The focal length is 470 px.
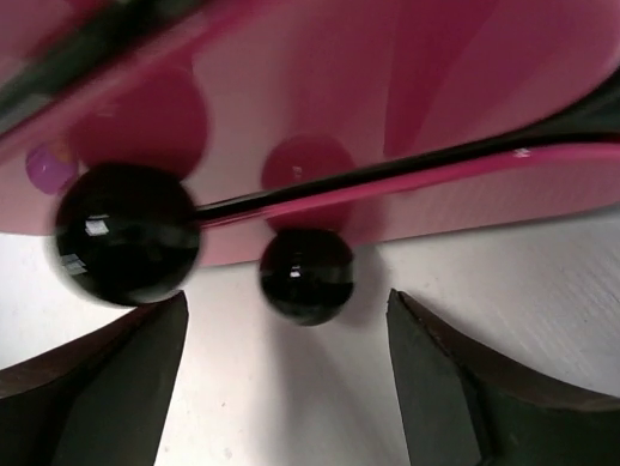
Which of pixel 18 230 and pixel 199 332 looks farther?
pixel 199 332

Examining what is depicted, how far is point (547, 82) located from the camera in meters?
0.068

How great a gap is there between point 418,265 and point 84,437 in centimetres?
11.2

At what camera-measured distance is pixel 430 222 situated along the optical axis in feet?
0.424

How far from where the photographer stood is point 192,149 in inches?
3.55

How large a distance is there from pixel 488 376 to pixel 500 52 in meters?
0.053

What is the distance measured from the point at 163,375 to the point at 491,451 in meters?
0.087

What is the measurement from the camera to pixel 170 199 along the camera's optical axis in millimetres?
94

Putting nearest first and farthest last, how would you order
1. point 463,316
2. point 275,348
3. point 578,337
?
point 578,337
point 463,316
point 275,348

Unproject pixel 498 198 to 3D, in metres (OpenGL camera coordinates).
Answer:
(0.044, 0.008, -0.110)

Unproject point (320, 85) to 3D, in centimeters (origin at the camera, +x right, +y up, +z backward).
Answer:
(0.1, 2.1, -6.9)

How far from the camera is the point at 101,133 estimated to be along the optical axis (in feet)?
0.278

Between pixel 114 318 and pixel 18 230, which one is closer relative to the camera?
pixel 18 230

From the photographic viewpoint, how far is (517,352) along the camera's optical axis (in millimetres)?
134

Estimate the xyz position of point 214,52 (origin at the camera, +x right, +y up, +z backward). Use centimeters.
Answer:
(-1.3, 2.4, -6.3)

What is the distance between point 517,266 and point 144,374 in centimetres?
10.7

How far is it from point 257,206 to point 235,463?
128mm

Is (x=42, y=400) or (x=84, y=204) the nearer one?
(x=42, y=400)

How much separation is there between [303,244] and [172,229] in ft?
0.159

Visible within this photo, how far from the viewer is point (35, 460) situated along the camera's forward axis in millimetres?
65

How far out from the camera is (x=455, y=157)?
0.094m

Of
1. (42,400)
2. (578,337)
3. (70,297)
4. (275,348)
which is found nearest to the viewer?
(42,400)

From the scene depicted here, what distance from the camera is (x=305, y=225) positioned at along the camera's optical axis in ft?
0.443
